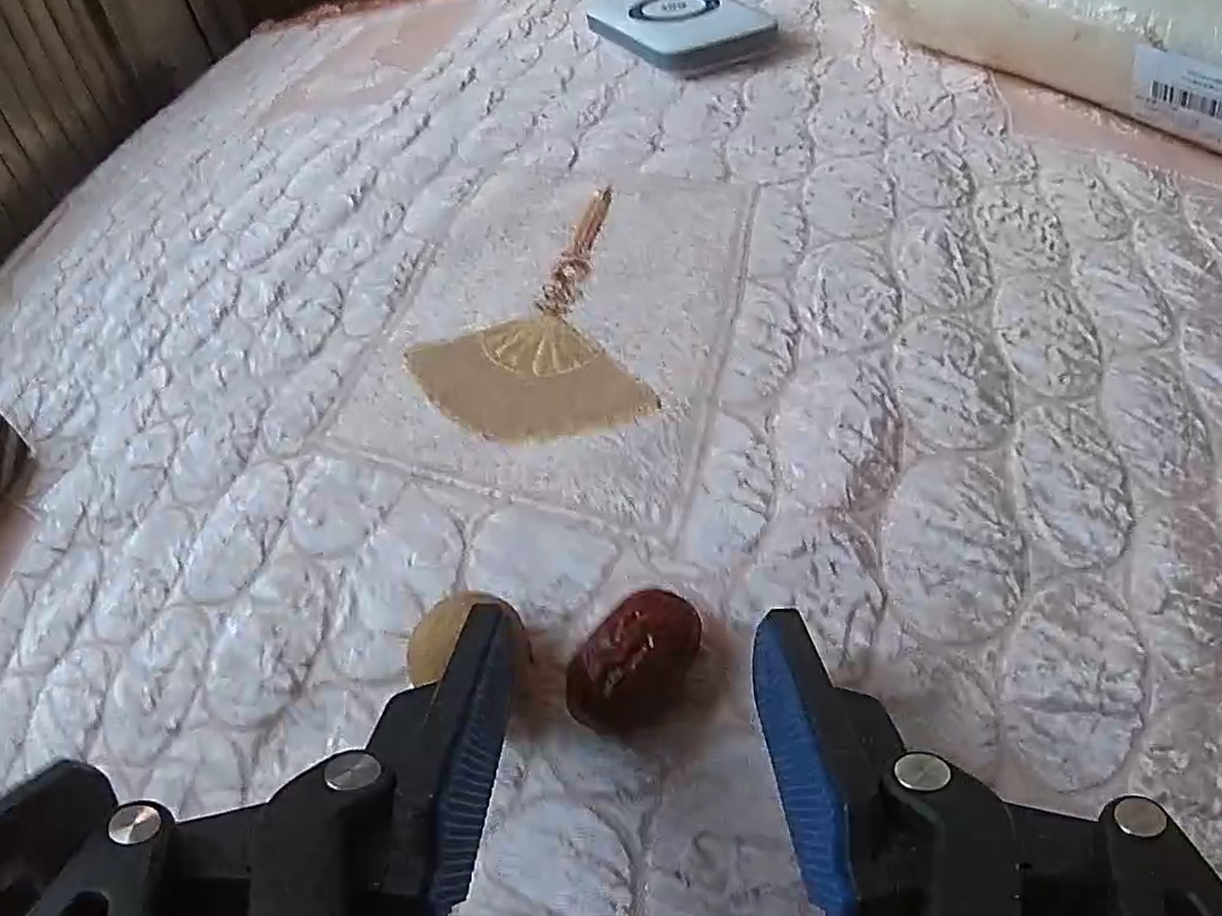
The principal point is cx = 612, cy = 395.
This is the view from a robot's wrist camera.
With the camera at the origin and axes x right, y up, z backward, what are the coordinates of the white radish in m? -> [0.183, 0.143, -0.183]
